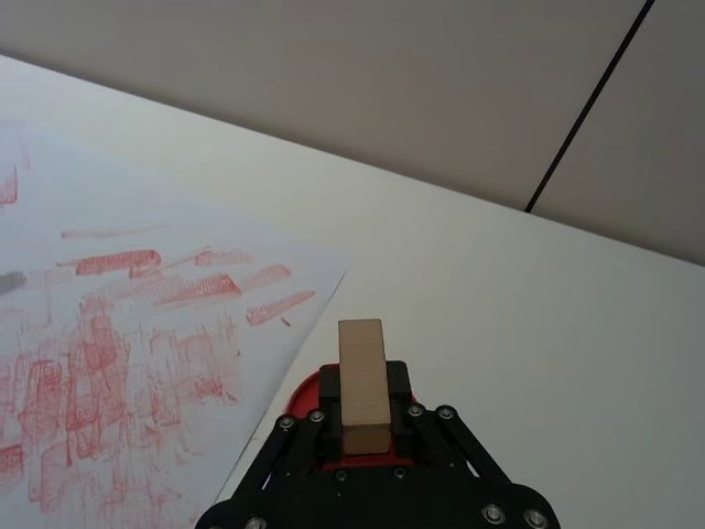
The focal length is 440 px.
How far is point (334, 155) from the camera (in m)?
0.343
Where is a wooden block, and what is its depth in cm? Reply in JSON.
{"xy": [366, 413], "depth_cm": 15.6}
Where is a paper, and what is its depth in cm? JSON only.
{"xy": [160, 311], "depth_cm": 22.6}
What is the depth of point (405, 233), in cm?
29.2
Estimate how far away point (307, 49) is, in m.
0.312
